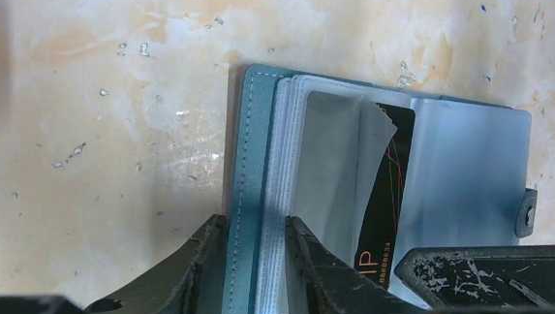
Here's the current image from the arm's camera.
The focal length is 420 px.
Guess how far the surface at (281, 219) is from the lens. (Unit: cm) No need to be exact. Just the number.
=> 15
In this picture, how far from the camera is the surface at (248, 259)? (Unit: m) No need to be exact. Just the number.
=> 0.15
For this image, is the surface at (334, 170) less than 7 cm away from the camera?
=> No
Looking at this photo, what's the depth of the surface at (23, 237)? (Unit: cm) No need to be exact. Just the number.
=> 12
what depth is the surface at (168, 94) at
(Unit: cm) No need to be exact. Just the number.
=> 14
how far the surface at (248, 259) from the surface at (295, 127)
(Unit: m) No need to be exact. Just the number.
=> 0.05
